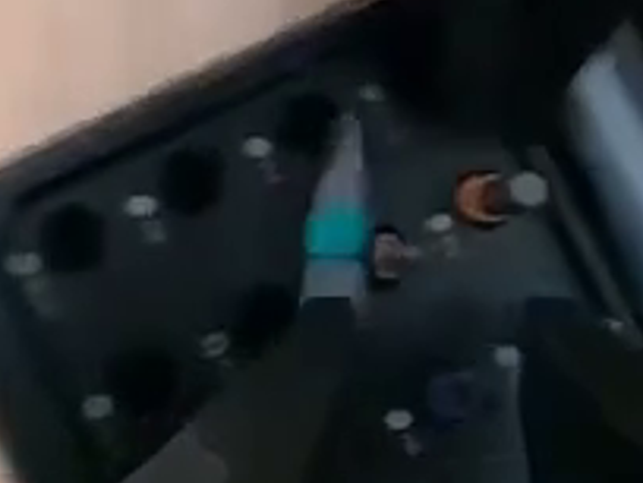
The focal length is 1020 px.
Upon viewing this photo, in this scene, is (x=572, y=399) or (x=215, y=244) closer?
(x=572, y=399)

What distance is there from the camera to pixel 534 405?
101mm

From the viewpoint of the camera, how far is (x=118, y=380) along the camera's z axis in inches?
4.93

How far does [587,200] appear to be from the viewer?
0.131 m

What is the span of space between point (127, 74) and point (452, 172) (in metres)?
0.047

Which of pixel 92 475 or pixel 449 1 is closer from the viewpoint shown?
pixel 449 1

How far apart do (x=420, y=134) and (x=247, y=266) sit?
2.7 cm

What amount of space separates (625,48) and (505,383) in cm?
4.6

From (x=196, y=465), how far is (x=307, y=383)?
0.016 metres

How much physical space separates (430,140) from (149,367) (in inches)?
1.74

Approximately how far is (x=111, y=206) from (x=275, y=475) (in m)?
0.064

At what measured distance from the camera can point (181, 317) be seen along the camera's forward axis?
125 millimetres

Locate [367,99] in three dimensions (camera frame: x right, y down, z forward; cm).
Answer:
(0.6, -1.8, 12.7)

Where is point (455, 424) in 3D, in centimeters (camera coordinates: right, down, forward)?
(1.7, 2.2, 12.7)

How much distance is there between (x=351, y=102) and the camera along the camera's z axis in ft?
0.416

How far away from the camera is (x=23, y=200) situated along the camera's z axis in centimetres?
12.4

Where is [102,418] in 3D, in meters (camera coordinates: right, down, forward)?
(-0.026, 0.021, 0.125)

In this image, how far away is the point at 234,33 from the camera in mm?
140

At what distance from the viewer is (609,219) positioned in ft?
0.429

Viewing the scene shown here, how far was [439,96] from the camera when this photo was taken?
0.128 meters
